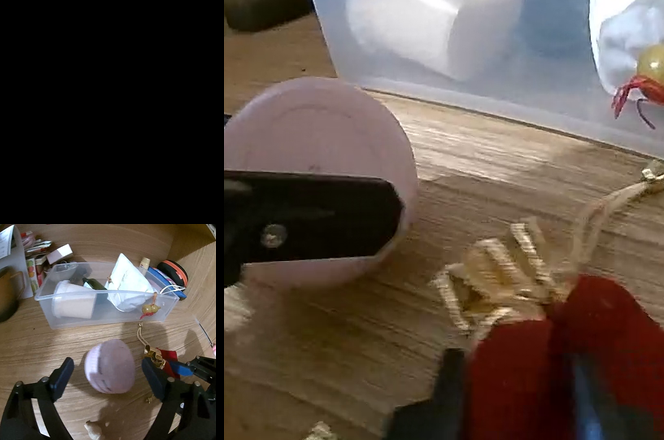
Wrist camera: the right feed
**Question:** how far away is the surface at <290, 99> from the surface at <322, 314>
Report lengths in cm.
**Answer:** approx. 6.5 cm

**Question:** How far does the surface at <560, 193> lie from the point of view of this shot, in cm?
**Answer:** approx. 17.3 cm

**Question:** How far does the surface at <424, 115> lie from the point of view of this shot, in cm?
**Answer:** approx. 22.1 cm

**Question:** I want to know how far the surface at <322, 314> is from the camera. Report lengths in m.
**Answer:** approx. 0.151 m

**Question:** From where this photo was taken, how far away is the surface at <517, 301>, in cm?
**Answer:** approx. 13.4 cm

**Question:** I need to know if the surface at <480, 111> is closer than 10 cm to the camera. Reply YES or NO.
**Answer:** NO

